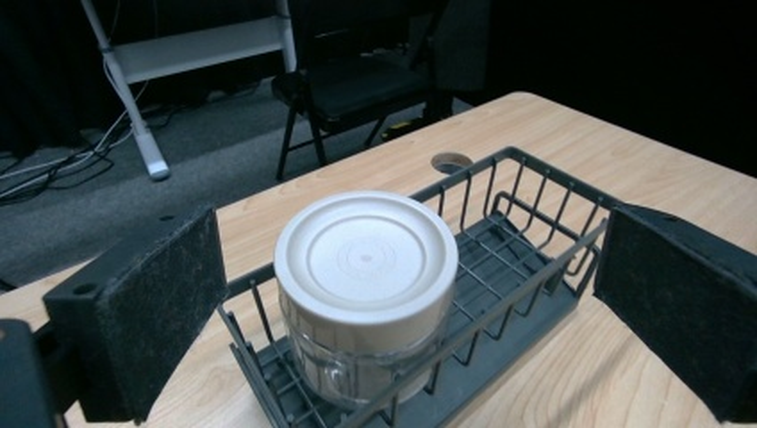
Does the white lid measure less than 5.6 inches from side to side? Reply YES or NO.
Answer:
YES
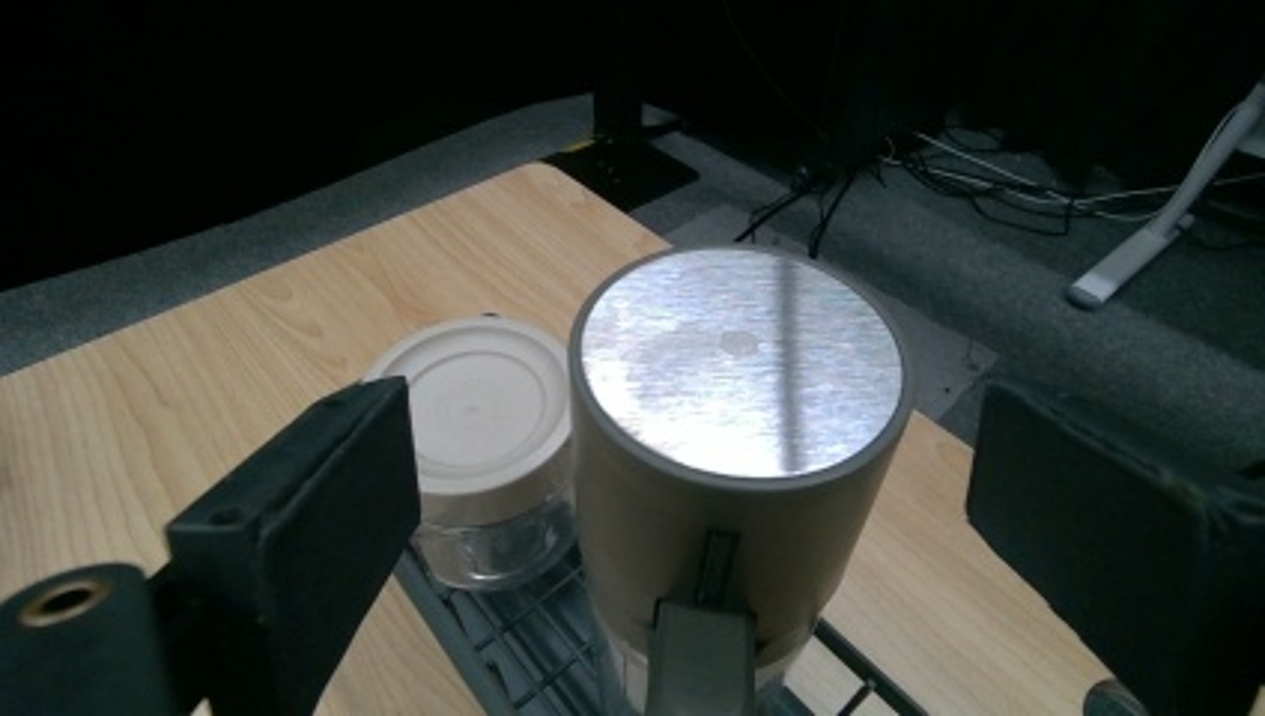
Does the brushed metal lid at pixel (741,365) measure less than 3 inches from side to side? Reply YES or NO.
Answer:
YES
